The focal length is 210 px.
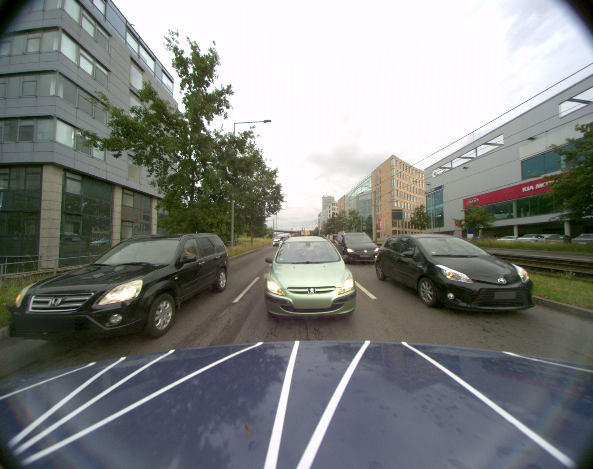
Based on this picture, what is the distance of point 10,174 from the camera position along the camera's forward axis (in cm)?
1549

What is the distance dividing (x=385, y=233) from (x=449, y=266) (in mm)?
65152

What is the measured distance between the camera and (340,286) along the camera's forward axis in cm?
369

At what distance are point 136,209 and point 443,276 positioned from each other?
28.0 m

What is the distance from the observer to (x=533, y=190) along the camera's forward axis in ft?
98.8

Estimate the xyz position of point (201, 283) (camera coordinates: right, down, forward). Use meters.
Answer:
(-2.14, 1.04, 4.64)

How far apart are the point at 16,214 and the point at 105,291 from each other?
24.2m

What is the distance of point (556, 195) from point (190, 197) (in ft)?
94.8

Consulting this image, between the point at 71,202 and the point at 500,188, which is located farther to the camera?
the point at 500,188

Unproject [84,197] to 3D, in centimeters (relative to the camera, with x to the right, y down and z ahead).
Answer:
(-1791, -329, 1751)

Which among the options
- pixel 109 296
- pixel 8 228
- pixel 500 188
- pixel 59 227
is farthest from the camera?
pixel 500 188

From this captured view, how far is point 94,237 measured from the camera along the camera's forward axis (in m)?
18.3

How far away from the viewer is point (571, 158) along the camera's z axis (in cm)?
1781

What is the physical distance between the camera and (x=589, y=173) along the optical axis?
17837 millimetres

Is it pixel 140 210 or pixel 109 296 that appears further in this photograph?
pixel 140 210

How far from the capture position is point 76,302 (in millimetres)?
2658

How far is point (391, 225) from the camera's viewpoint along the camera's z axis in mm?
70983

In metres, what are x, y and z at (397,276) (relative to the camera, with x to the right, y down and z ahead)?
(2.64, 1.04, 5.49)

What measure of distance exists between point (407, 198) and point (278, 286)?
8241cm

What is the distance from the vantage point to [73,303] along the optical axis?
2.65 m

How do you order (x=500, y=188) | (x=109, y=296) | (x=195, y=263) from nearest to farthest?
(x=109, y=296), (x=195, y=263), (x=500, y=188)

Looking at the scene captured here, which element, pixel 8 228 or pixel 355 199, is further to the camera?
pixel 355 199

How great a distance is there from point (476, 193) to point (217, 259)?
50301 millimetres
